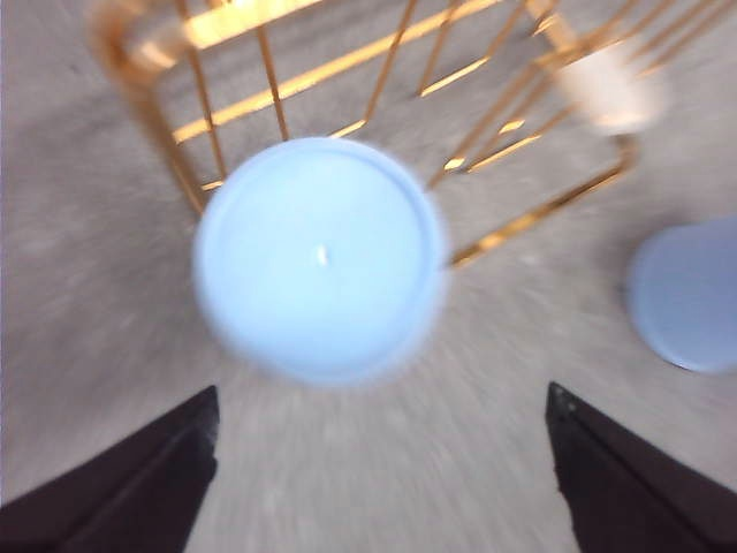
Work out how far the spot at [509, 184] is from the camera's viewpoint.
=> About 0.297 metres.
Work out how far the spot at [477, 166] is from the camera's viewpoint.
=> About 0.295 metres.
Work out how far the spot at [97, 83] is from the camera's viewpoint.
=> About 0.273 metres.
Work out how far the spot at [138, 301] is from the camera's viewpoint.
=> About 0.256 metres.
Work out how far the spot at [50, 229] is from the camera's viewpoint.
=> About 0.256 metres.
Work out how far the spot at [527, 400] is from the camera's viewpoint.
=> About 0.277 metres.
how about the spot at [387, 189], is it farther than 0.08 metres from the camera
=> yes
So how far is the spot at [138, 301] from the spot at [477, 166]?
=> ~0.191 metres
